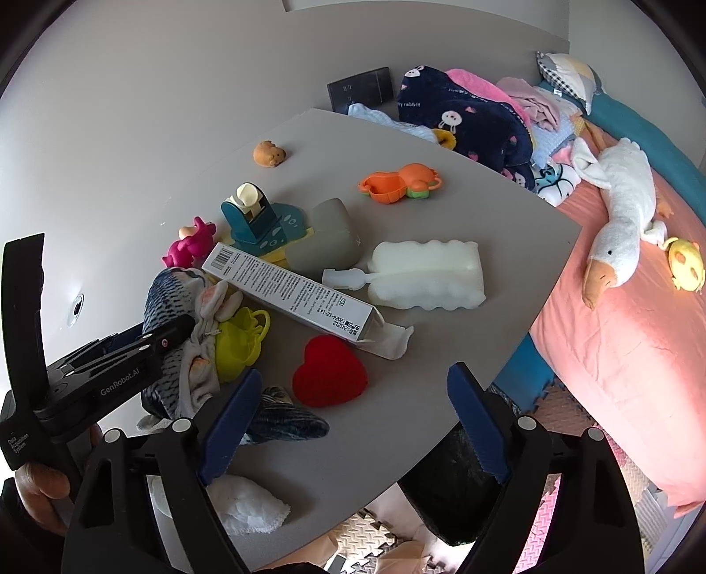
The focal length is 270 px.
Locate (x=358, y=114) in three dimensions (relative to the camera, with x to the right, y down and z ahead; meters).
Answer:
(0.010, -0.375, 0.467)

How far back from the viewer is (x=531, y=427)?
0.208 ft

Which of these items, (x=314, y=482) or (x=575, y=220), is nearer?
(x=314, y=482)

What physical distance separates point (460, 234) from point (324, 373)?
0.536ft

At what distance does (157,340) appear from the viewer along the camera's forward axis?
0.129 meters

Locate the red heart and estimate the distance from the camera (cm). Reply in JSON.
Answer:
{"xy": [328, 371], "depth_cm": 16.4}

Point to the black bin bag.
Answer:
(445, 482)

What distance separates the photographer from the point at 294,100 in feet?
1.311

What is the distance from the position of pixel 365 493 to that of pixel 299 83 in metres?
0.582

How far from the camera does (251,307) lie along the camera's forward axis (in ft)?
0.657

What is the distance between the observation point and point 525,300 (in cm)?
18.3

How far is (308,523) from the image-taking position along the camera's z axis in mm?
131

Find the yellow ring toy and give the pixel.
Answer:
[238, 349]

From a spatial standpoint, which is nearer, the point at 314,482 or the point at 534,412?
the point at 314,482

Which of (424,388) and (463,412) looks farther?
(424,388)

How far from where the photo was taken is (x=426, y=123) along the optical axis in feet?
1.481

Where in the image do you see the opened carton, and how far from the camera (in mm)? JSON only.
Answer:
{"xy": [291, 295], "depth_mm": 180}

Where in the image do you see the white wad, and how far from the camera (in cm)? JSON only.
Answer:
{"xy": [247, 508], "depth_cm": 12.1}

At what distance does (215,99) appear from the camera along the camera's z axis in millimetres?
308

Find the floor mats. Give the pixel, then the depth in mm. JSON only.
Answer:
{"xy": [366, 530], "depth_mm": 621}

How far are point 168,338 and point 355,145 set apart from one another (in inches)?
12.36

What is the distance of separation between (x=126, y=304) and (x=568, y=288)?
34.28 inches

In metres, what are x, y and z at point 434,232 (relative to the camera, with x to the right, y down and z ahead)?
(0.072, -0.056, 0.227)
